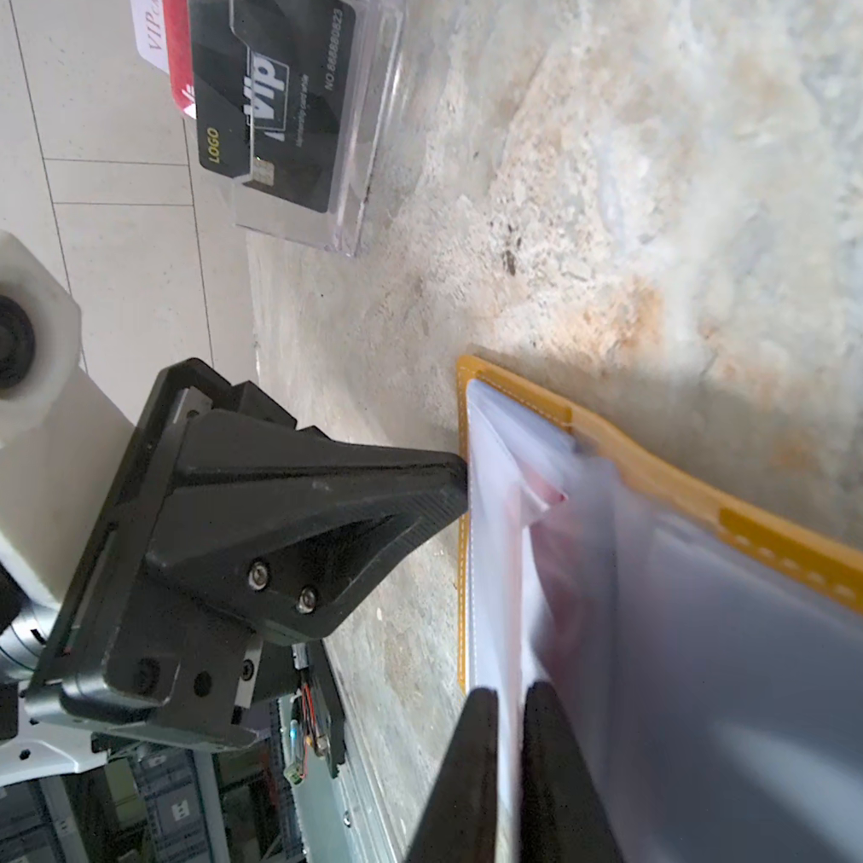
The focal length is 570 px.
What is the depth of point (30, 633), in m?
0.172
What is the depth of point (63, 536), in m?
0.148
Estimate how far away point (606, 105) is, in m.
0.102
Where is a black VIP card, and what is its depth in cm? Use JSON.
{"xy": [269, 50], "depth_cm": 20.0}
